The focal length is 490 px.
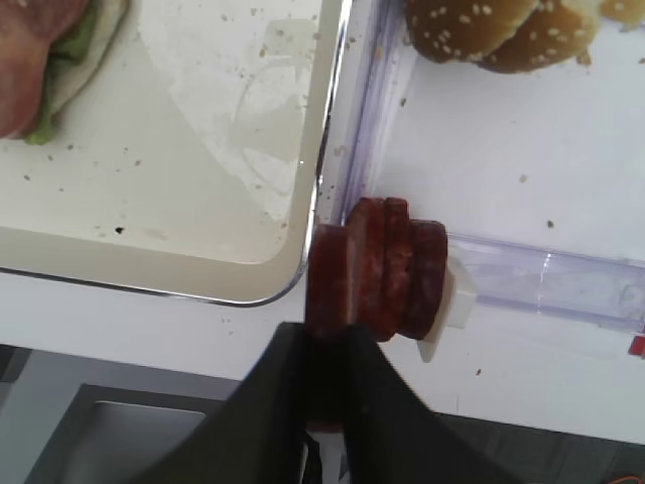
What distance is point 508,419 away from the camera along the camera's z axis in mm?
280

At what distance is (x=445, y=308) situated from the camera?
185mm

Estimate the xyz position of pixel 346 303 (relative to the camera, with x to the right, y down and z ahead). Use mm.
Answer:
(5, 17, 112)

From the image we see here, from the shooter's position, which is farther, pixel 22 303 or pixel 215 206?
pixel 22 303

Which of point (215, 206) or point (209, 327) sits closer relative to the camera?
point (215, 206)

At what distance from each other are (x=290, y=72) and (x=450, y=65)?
6.9 centimetres

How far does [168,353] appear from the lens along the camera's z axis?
266 millimetres

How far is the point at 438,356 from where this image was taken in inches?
10.46

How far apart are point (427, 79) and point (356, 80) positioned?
0.102 ft

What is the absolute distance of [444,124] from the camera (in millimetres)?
222

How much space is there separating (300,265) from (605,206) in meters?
0.147

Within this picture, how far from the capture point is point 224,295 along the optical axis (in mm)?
226

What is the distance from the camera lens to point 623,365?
10.50 inches

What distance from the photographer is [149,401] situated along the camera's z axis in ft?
1.574

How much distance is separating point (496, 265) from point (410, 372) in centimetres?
7.5

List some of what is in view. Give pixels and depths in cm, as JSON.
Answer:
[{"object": "tray", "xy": [202, 151], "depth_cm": 22.5}]

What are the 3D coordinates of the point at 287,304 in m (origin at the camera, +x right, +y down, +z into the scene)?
(-0.020, 0.040, 0.255)

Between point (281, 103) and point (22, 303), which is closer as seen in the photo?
point (281, 103)
